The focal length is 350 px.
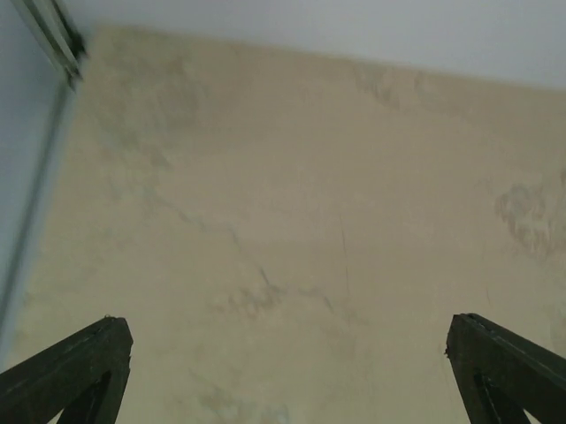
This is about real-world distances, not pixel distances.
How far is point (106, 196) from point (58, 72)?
17.2 centimetres

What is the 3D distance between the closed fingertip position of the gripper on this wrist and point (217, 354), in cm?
21.4

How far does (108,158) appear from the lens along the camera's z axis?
1.057 feet

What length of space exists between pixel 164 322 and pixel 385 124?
0.30m

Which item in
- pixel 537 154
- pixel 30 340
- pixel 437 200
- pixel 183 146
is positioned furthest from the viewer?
pixel 537 154

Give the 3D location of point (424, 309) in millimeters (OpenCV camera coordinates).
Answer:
(133, 91, 325)

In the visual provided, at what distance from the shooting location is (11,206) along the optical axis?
1.004 ft

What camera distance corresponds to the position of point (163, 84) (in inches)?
14.01

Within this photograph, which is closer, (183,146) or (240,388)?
(240,388)

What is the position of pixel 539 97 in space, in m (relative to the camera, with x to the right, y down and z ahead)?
(0.328, -0.148, 0.438)

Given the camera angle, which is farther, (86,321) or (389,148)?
(389,148)

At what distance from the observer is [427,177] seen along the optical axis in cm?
37.2

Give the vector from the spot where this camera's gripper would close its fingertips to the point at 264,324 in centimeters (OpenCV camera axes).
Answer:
(-1.8, 6.3, 20.3)

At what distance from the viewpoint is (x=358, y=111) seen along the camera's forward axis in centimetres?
38.5

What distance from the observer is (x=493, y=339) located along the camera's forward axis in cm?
7.4

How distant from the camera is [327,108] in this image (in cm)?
37.9

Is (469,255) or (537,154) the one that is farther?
(537,154)

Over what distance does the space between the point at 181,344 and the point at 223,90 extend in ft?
0.83

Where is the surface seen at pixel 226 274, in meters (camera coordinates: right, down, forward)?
(-0.051, 0.054, 0.306)

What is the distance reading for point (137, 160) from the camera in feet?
1.07

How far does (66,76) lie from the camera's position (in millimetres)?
372

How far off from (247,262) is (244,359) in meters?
0.08

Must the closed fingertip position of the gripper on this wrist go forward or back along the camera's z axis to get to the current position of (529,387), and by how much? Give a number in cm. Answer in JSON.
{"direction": "back", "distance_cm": 3.1}

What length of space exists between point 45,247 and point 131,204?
77 millimetres

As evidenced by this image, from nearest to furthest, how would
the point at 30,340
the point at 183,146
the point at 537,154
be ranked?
the point at 30,340 < the point at 183,146 < the point at 537,154

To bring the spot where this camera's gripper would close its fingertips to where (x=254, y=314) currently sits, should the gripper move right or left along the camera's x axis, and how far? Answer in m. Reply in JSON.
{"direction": "left", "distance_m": 0.027}

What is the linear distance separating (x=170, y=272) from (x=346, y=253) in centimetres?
16.2
